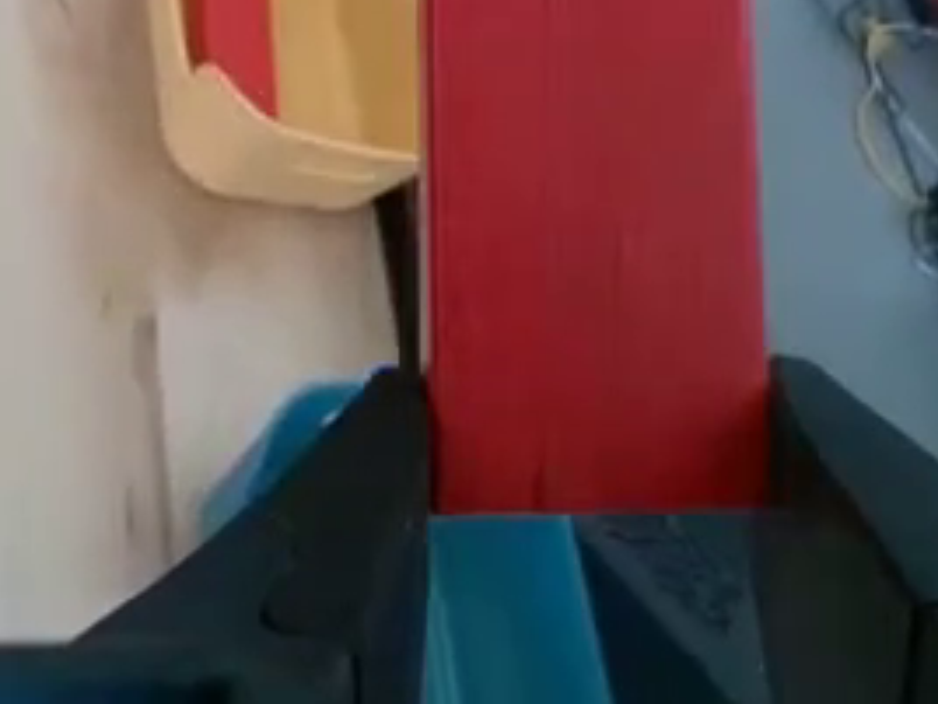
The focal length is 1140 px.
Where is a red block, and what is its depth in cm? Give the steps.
Position in the image: (589, 166)
Edges: (420, 181), (756, 174)
Size in pixels = sqrt((756 - 420)**2 + (181 - 174)**2) = 336 px
Physical size ~ 3.1 cm
Depth = focal length * physical size / size in pixels = 1140 * 3.1 / 336 = 10.5 cm
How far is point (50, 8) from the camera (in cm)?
39.6
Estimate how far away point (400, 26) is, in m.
0.450
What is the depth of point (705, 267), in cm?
10.4
